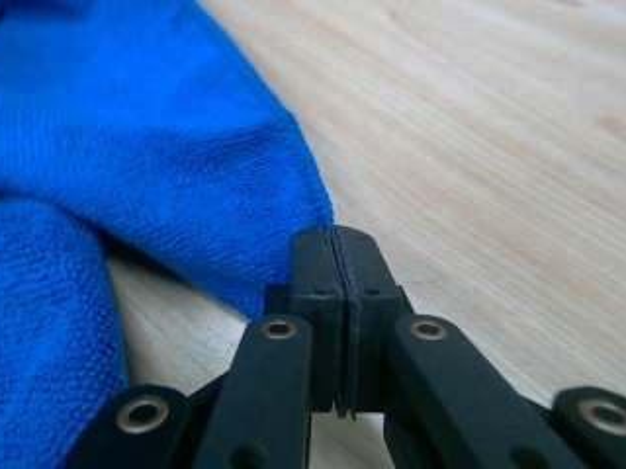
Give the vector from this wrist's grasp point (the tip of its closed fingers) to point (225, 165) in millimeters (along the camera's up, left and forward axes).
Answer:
(26, 28, 5)

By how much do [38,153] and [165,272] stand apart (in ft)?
0.161

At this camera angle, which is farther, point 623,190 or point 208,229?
point 623,190

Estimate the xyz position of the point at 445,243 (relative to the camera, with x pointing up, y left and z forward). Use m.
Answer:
(-0.003, -0.038, 0.126)

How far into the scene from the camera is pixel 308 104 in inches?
6.14

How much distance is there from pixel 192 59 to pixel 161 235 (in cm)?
9.1

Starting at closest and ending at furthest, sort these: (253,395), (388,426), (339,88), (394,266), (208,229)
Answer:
1. (253,395)
2. (388,426)
3. (208,229)
4. (394,266)
5. (339,88)

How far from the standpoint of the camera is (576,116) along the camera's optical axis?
5.80 inches

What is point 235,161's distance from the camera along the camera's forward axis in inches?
4.68

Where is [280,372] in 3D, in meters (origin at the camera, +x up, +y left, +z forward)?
(-0.020, 0.005, 0.060)

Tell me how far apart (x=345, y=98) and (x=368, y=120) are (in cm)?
1.4

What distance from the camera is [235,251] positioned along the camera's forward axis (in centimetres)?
9.9

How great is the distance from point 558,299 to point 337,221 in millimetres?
62

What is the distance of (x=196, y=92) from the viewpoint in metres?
0.147

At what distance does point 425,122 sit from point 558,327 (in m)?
0.077

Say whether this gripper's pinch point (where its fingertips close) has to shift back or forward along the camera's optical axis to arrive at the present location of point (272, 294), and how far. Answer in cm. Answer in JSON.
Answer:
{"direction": "back", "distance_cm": 2.2}

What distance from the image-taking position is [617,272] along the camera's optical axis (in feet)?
0.391

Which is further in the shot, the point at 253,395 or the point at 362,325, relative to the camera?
the point at 362,325

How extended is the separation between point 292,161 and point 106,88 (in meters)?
0.089

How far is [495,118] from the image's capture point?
0.149 m

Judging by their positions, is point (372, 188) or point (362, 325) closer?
point (362, 325)

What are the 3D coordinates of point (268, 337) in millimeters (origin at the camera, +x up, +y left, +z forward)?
(-17, 7, 68)

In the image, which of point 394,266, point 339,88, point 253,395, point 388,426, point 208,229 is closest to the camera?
point 253,395

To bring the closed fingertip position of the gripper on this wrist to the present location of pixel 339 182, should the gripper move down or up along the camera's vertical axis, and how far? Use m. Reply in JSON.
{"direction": "up", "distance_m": 0.023}

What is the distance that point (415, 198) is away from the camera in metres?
0.134

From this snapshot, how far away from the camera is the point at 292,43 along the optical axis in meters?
0.173

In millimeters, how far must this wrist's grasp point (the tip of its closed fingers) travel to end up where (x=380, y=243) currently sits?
22
